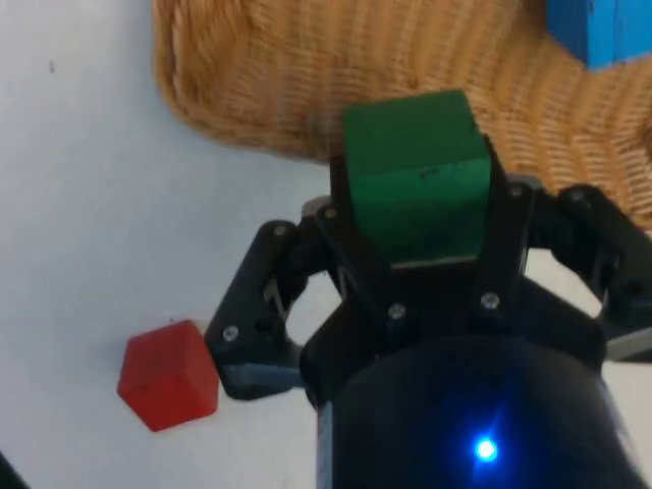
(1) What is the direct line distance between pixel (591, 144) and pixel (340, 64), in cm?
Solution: approx 15.2cm
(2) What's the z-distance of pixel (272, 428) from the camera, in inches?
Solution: Estimated at 20.7in.
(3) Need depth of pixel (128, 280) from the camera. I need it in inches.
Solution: Estimated at 16.3in.
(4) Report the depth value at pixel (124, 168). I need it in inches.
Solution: Somewhere near 14.3in.
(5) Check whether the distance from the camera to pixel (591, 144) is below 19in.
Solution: Yes
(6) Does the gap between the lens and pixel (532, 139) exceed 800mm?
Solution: No
